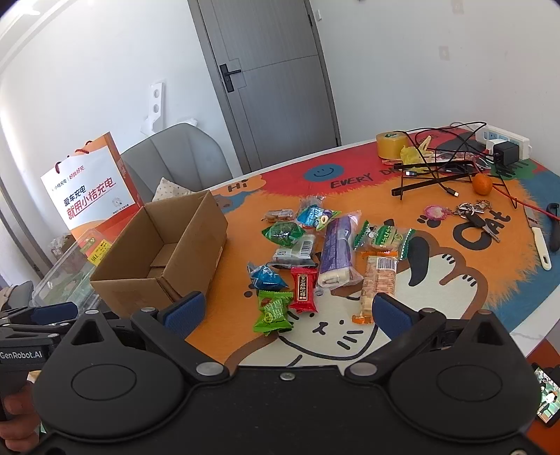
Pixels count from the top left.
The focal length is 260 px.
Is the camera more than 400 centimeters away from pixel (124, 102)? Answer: No.
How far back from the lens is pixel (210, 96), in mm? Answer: About 1739 millimeters.
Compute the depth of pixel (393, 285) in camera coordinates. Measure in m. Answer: About 0.278 meters.
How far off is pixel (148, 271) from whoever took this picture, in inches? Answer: About 17.1 inches.
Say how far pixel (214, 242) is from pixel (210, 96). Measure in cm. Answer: About 175.6 centimeters.
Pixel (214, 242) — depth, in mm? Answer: About 398 millimeters.
